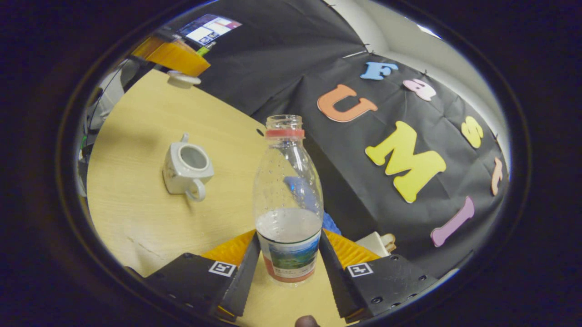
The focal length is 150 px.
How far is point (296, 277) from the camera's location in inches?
3.97

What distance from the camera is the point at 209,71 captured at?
741mm

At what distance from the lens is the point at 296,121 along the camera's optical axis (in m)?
0.10

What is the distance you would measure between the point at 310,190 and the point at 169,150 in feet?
0.58

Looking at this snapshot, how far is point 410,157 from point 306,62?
101.2cm

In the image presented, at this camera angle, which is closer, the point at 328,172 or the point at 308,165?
the point at 308,165

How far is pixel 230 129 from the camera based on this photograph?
0.53m

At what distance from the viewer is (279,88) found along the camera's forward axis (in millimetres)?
929

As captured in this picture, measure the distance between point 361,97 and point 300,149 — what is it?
86.1 cm

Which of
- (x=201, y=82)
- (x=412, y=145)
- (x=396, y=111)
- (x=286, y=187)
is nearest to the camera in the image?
(x=286, y=187)

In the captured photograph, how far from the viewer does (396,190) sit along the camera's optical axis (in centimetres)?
48.5

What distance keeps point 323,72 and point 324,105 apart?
436 millimetres

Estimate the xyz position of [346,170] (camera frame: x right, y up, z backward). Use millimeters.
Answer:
(238, -15, -607)

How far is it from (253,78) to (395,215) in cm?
121.5

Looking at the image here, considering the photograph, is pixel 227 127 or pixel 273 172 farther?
pixel 227 127

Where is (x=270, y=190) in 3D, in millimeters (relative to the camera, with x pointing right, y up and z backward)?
(-14, -17, -93)

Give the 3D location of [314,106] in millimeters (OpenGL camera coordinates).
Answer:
(135, 408, -797)

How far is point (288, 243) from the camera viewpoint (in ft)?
0.29

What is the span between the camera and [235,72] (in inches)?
31.39

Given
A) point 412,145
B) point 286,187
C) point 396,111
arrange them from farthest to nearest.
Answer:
point 396,111 → point 412,145 → point 286,187

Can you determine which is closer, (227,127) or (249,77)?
(227,127)

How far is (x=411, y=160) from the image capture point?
48.7 cm

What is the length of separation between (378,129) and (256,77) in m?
0.87
